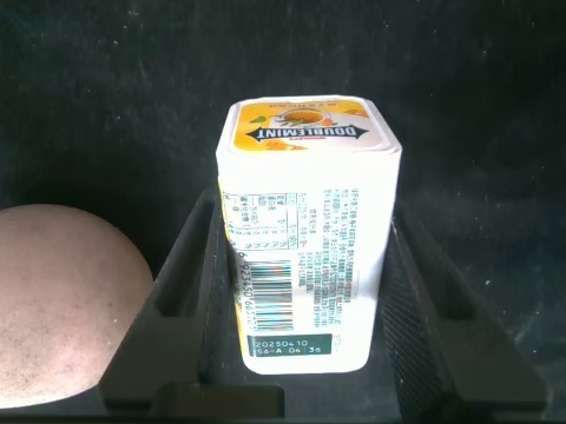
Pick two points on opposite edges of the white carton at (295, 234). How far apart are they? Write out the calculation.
True size: about 4.5 cm
Endpoints: (227, 236), (387, 232)
Size in pixels = sqrt((387 - 227)^2 + (236 - 232)^2) = 160 px
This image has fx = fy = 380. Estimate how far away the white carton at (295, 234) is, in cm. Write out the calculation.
Depth = focal length * true size / size in pixels = 380 * 4.5 / 160 = 10.7 cm
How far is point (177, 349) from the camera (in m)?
0.08
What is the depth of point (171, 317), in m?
0.09
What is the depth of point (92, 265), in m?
0.12
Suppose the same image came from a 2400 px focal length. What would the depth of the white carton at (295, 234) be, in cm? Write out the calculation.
Depth = focal length * true size / size in pixels = 2400 * 4.5 / 160 = 67.5 cm
